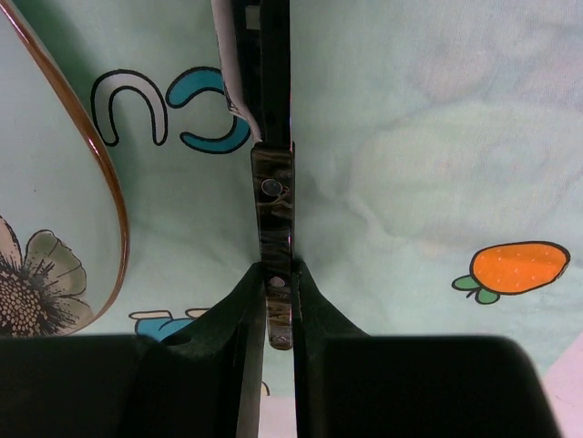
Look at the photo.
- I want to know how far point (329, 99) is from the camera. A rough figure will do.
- 10 centimetres.
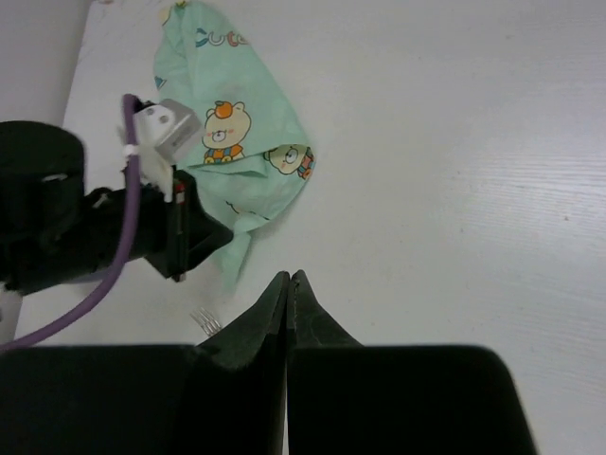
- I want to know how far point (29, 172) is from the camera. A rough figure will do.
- 21 centimetres.
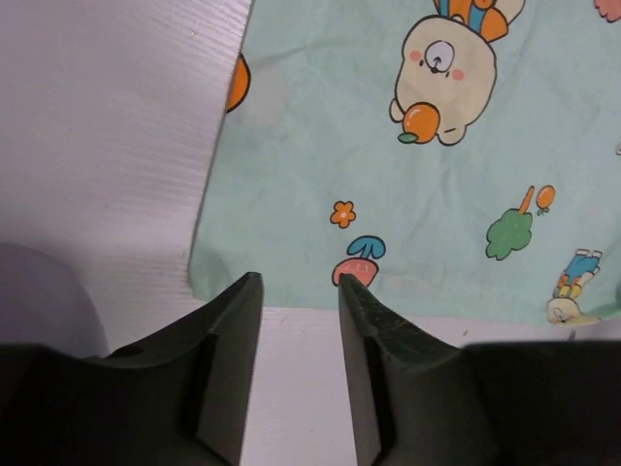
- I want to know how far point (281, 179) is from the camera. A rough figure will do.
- 19 centimetres.
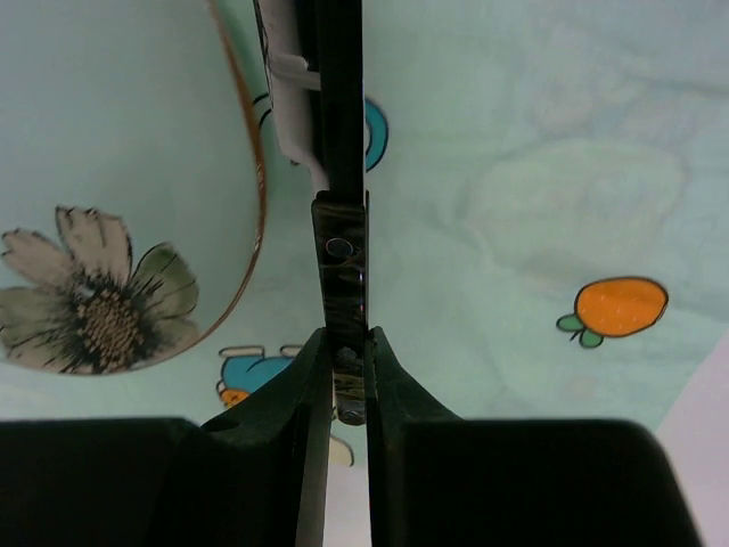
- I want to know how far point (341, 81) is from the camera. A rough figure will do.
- 8 centimetres.
